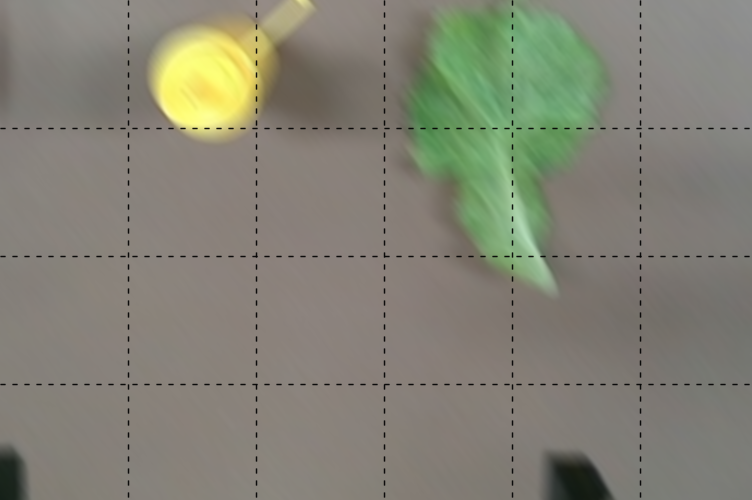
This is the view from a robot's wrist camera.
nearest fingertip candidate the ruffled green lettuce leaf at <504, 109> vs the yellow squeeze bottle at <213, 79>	The yellow squeeze bottle.
